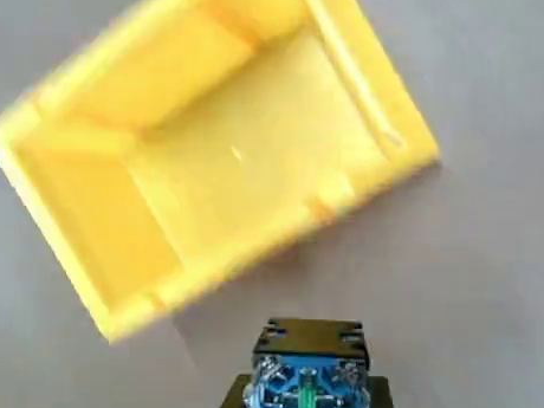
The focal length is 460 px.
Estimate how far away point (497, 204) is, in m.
0.24
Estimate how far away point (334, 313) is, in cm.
27.0
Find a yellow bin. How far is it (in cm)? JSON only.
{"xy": [195, 195], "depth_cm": 26.1}
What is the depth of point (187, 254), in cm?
26.6
